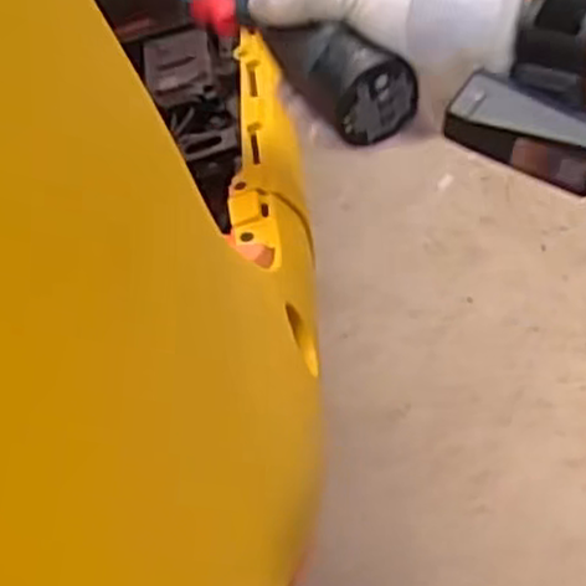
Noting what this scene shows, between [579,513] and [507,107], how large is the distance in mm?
511

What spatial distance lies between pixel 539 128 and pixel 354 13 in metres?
0.12

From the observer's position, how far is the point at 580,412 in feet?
2.79

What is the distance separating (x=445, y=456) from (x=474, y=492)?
4.2 centimetres

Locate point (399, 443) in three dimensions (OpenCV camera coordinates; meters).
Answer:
(0.097, 0.137, 0.840)

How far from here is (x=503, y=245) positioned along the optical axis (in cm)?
97.3

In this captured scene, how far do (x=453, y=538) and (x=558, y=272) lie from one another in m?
0.32

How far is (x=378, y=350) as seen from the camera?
917mm

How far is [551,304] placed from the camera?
0.93 m

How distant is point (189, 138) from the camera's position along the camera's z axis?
727 mm

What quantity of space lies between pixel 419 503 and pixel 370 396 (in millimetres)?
119

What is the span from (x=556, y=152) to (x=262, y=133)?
335 millimetres

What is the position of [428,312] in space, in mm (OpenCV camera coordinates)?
(141, 20, 945)

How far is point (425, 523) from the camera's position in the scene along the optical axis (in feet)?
2.59

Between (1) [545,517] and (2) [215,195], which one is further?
(1) [545,517]

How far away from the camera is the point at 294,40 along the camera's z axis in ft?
1.60

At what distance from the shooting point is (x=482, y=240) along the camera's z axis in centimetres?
97.8

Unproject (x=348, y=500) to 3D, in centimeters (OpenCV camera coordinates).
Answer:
(4.8, 17.7, 79.6)

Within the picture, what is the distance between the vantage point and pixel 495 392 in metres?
0.87
